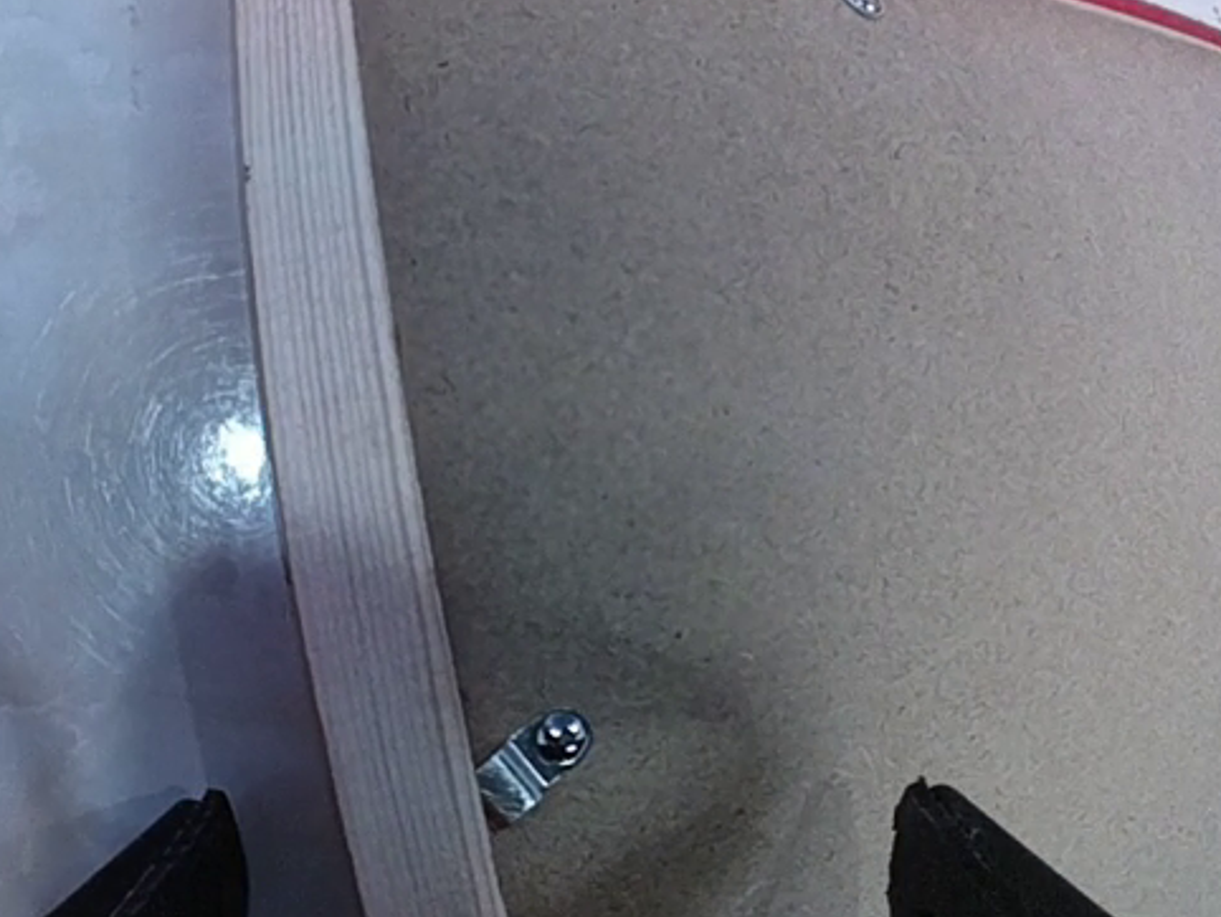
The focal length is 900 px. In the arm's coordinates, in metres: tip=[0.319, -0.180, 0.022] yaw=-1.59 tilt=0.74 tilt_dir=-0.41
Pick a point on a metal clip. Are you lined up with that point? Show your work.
Metal clip: pixel (553, 746)
Spot straight below the gripper: (546, 838)
Error right in the image ≈ 0.001 m
Error up in the image ≈ 0.011 m
Image right, in the arm's axes = (cos(yaw), sin(yaw)) = (cos(-1.59), sin(-1.59)) = (-0.019, -1.000)
Image up, in the arm's axes = (-sin(yaw), cos(yaw)) = (1.000, -0.019)
Move = error right * image right + error up * image up = 0.001 * (-0.019, -1.000) + 0.011 * (1.000, -0.019) = (0.011, -0.001) m
Goal = tip + move = (0.319, -0.180) + (0.011, -0.001) = (0.330, -0.181) m
Length of the move = sqrt(0.011^2 + (-0.001)^2) = 0.011 m
Lined up (within 0.02 m)? 0.011 < 0.02, so yes
